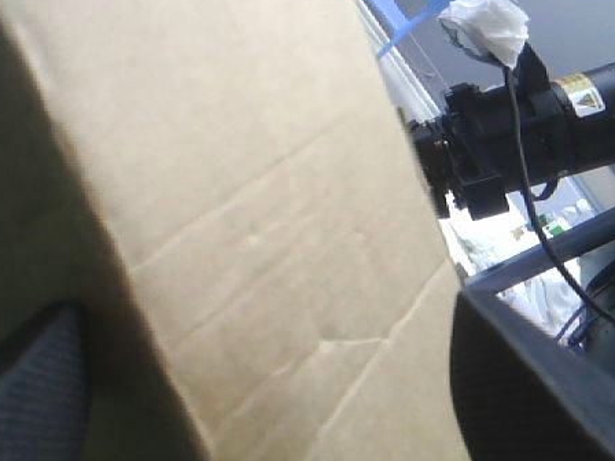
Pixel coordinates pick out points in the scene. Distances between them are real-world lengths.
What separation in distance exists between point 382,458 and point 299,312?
0.04 meters

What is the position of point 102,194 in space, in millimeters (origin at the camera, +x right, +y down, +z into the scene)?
(-34, -6, 110)

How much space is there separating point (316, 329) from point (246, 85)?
5.6cm

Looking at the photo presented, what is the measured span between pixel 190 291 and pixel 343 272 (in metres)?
0.05

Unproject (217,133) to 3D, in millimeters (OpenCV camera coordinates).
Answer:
(-18, -20, 137)

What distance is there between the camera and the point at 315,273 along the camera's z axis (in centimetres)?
15.6

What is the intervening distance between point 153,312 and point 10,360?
27 millimetres

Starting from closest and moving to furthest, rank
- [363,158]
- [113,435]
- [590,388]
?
[590,388] → [113,435] → [363,158]

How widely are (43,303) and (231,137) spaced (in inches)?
1.94

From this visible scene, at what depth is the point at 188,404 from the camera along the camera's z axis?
12.0cm

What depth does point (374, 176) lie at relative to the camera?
187 millimetres

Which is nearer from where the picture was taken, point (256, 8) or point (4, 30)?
point (4, 30)

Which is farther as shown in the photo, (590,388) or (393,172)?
(393,172)

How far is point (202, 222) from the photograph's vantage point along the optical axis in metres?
0.13

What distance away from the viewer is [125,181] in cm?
11.5

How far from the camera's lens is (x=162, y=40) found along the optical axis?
128 millimetres

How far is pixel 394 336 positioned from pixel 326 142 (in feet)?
0.17

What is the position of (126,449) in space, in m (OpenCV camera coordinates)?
(-0.033, 0.040, 0.128)

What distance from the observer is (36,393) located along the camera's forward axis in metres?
0.10

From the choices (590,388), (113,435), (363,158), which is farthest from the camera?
(363,158)

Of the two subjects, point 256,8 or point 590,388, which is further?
point 256,8

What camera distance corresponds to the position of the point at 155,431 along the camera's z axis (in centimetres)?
12.2

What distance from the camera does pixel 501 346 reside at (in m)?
0.10
